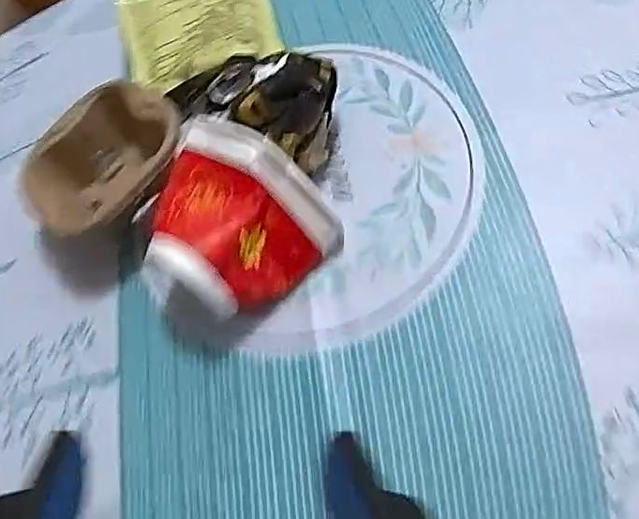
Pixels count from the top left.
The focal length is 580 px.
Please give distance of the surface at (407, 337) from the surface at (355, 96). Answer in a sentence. From the surface at (407, 337) to the surface at (355, 96) it is 148 millimeters.
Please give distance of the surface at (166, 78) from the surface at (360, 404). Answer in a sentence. From the surface at (166, 78) to the surface at (360, 404) it is 239 millimeters.
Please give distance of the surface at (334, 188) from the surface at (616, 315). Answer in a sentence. From the surface at (334, 188) to the surface at (616, 315) it is 156 millimeters.
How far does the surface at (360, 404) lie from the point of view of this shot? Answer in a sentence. The camera sees the surface at (360, 404) at a depth of 249 millimeters.
